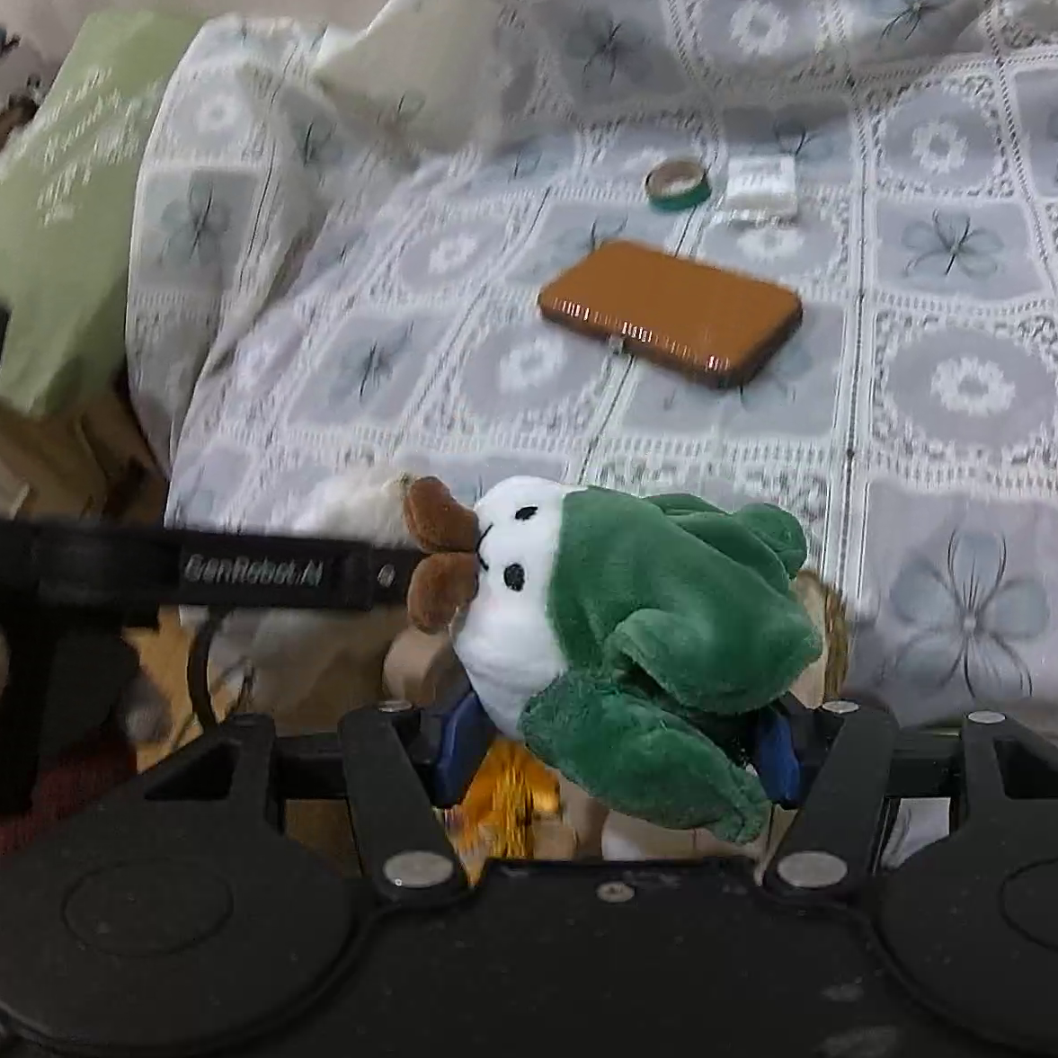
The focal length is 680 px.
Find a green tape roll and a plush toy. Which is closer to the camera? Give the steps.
Green tape roll: at (674, 186), depth ≈ 44.9 cm
Plush toy: at (619, 628), depth ≈ 9.8 cm
Depths: 9.8 < 44.9
Closer to the camera: plush toy
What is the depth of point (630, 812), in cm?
9.8
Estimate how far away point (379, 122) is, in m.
0.553
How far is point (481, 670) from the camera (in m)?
0.107
